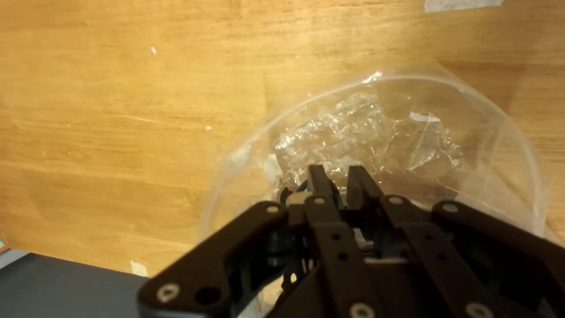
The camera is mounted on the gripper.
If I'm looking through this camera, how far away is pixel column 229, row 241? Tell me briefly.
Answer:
Close to 10.0 cm.
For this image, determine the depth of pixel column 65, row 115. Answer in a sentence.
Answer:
I'd say 34.0 cm.
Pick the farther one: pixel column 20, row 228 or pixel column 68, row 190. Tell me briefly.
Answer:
Looks like pixel column 20, row 228.
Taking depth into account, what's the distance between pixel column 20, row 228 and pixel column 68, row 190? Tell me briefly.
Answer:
Just about 14.1 cm.
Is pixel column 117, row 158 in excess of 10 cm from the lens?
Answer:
Yes
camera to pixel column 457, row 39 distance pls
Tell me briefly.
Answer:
Roughly 20.3 cm from the viewpoint.
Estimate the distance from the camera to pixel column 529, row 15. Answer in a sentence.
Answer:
It's 18.6 cm away.
